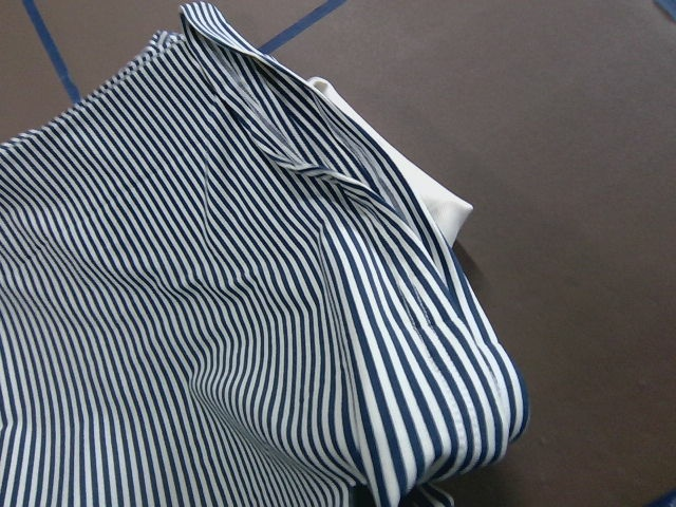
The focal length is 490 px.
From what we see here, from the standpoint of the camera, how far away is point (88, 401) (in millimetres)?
344

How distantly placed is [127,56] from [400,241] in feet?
1.02

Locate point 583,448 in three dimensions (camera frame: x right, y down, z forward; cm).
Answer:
(14.4, 11.6, 28.7)

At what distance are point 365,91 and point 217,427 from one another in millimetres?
256

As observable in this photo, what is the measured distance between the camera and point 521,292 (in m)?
0.31

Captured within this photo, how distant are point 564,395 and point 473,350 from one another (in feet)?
0.41

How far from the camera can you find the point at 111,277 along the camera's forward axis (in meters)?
0.36

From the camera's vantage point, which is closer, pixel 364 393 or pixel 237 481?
pixel 364 393

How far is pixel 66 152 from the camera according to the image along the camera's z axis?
389mm

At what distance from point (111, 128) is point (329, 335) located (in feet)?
0.83

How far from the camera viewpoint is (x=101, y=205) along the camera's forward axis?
0.37 meters

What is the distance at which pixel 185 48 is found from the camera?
0.38 meters

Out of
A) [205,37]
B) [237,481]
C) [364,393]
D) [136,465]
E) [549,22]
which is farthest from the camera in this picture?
[205,37]

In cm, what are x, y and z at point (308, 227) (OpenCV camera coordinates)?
(-1.9, -1.5, 30.4)

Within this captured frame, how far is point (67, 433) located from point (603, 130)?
1.393 feet

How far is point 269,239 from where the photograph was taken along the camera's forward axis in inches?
12.43

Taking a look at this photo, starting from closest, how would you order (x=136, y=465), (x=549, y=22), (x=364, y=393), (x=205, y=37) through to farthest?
(x=364, y=393) < (x=136, y=465) < (x=549, y=22) < (x=205, y=37)

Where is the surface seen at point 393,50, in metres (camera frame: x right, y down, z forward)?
(0.041, -0.152, 0.367)

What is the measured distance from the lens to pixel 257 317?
0.31m

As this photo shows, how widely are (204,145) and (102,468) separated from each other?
0.23 m

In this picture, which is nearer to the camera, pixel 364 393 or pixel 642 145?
pixel 364 393

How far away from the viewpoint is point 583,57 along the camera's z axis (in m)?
0.34

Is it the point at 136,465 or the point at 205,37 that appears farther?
the point at 205,37
